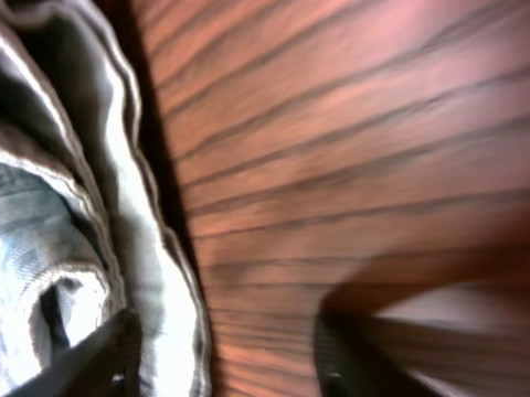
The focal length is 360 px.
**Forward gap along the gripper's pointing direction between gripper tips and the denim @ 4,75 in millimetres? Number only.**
27

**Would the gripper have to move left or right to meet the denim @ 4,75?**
left

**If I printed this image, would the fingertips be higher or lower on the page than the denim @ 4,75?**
lower

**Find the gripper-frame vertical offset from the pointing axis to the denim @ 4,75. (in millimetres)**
up 61

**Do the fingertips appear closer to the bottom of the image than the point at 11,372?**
no

